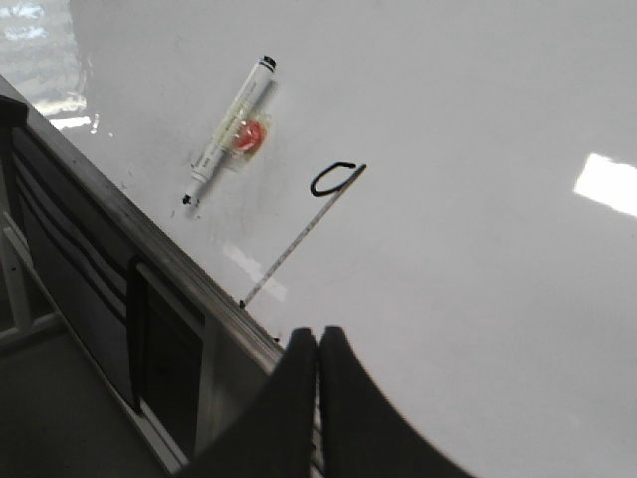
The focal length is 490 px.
[INFO] the spot at pixel (504,222) to the spot at pixel (239,215) straight line (millimetres): 197
[INFO] estimated depth of the spot at pixel (417,196) (millimetres): 332
[INFO] real distance the spot at pixel (583,292) to the spot at pixel (67,391) (millimetres): 1279
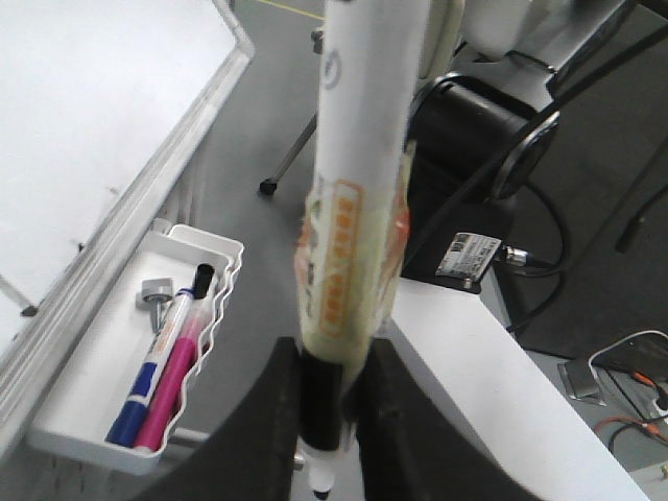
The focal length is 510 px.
[INFO] the spot at pixel (481,470) to the spot at pixel (389,332) straight line (millimetres): 364
[INFO] estimated depth of the spot at pixel (74,253) (millimetres): 224
[INFO] real distance the spot at pixel (271,183) to the spot at pixel (482,362) (millimetres): 1522
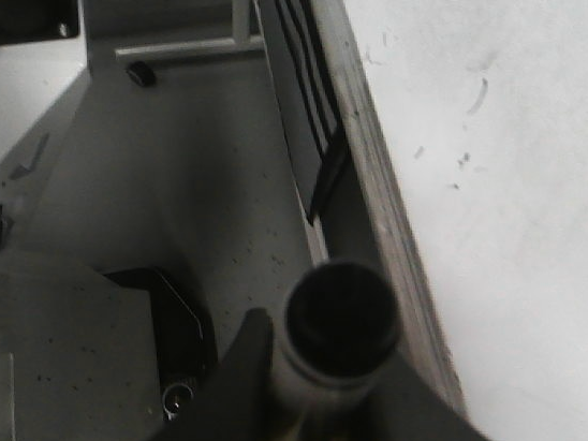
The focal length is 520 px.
[INFO] the spot at pixel (247,231) to the spot at pixel (469,311) straight line (millimetres): 980
[INFO] estimated depth of the spot at pixel (70,410) (millimetres): 613
[INFO] real distance the spot at pixel (70,410) to the spot at pixel (161,298) (millimetres): 525
